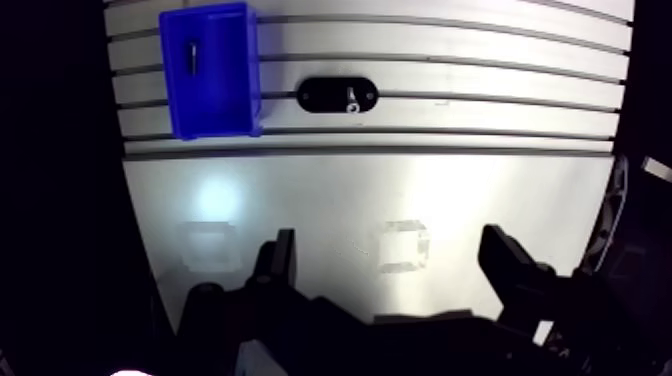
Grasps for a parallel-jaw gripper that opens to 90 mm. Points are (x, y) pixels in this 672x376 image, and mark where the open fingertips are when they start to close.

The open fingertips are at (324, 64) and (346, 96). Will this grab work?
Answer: No

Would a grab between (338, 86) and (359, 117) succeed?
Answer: Yes

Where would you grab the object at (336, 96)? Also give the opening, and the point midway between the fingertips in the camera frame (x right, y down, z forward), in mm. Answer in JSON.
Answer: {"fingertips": [[349, 79], [350, 120]], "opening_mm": 54, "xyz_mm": [36, -115, 471]}

